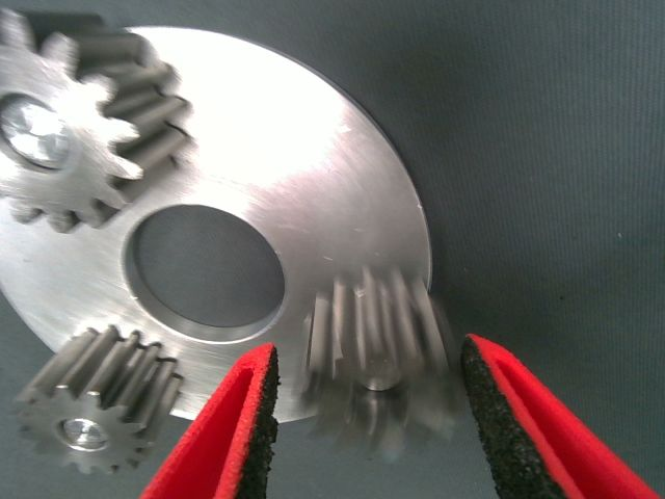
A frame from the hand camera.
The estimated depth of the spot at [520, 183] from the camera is 109 mm.
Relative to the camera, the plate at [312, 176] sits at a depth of 105 mm.
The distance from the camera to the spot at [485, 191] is 111 mm.
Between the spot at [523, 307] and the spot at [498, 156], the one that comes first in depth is the spot at [498, 156].
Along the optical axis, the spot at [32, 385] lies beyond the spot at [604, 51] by 21 mm.
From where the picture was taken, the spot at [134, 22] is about 95 mm away.
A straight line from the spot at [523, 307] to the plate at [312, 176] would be 81 mm long.
